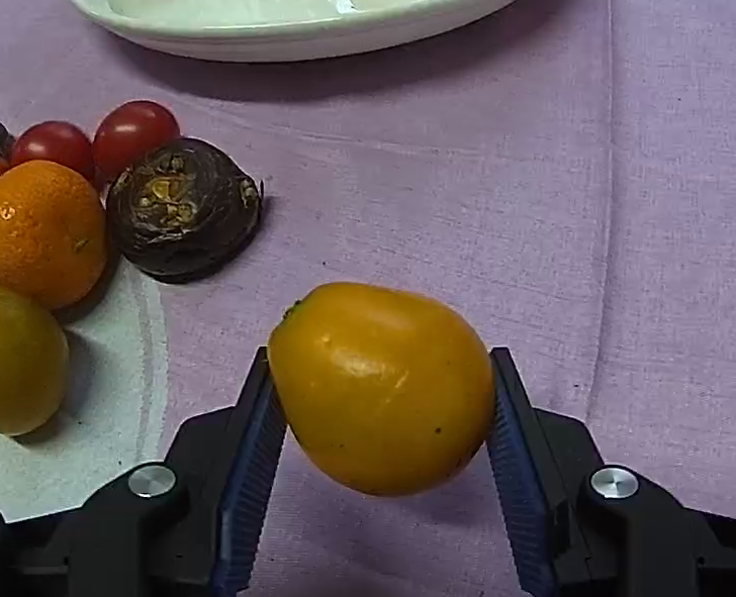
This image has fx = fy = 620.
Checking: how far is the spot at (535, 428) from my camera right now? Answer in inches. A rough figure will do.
The depth is 4 inches.
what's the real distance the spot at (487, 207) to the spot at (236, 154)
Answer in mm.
Approximately 87 millimeters.
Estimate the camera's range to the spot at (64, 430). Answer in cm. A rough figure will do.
Its depth is about 16 centimeters.
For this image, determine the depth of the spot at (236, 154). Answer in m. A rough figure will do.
About 0.21 meters.
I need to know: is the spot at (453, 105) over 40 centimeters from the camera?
No
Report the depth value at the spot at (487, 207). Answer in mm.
Roughly 183 millimeters.
